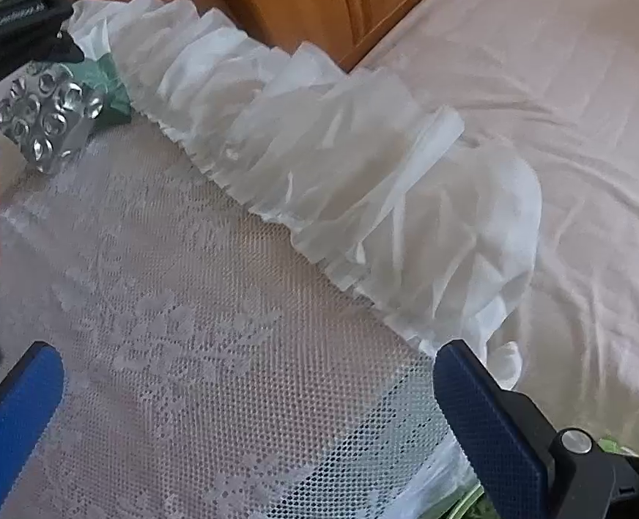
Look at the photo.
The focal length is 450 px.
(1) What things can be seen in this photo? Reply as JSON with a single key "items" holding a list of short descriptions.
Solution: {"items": ["lace fabric with a floral pattern", "white ruffled fabric", "pale pinkish sheet", "brown wooden surface", "shiny silver item with round bumps", "green material", "two gripper fingers"]}
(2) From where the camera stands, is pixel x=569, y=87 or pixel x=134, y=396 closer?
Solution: pixel x=134, y=396
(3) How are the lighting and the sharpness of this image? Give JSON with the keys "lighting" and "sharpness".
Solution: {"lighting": "soft and fairly even, a little dim in places", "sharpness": "somewhat soft, but the main things are clear enough to make out"}
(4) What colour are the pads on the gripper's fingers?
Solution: The pads on the gripper's fingers are blue.
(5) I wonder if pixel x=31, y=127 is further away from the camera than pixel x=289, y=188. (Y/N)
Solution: Y
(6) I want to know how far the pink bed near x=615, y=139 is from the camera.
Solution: 52.7 centimeters
